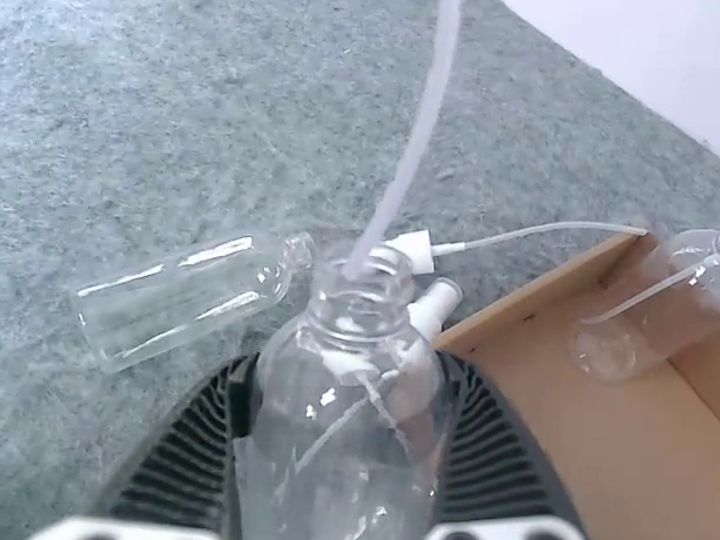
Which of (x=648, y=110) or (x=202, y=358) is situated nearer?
(x=202, y=358)

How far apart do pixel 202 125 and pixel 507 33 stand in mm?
262

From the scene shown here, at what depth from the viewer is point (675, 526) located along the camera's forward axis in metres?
0.251

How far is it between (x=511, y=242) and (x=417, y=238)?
0.204ft

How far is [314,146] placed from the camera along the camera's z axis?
334mm

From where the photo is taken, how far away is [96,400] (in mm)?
243

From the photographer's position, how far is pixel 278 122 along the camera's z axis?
0.340 meters

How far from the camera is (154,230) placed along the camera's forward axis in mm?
288

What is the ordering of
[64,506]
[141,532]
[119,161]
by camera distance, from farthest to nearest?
1. [119,161]
2. [64,506]
3. [141,532]

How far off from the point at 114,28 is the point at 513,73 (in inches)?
11.35

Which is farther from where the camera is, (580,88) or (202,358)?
(580,88)

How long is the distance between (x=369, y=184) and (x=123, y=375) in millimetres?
171

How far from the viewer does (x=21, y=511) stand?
21.8 cm

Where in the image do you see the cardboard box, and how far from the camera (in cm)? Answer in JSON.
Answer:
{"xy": [544, 380], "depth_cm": 28.2}

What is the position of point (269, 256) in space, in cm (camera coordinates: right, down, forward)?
(-4.9, -0.7, 28.8)

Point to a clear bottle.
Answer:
[340,405]

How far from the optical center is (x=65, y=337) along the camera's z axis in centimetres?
25.5

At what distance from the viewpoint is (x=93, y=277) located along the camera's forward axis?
0.891ft

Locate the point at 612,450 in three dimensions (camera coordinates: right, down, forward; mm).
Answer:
(128, 91, 267)
